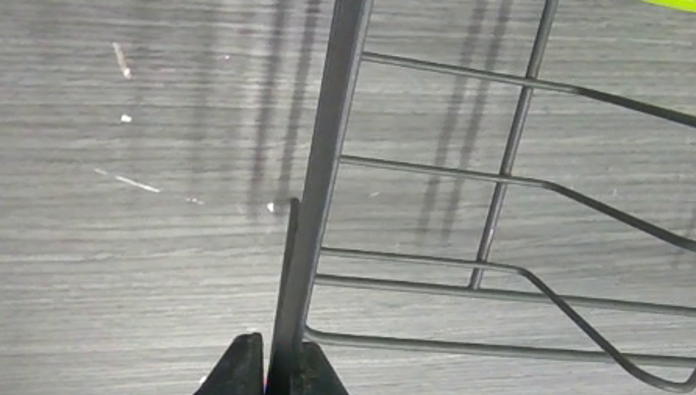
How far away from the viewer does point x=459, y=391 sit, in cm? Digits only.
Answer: 27.7
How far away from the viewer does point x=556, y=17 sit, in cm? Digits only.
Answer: 23.3
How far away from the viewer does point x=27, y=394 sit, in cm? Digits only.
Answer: 23.3
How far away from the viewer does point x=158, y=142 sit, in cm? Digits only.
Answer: 21.5
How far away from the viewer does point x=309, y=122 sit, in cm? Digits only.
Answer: 22.5
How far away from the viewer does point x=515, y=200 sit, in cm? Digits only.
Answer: 25.3
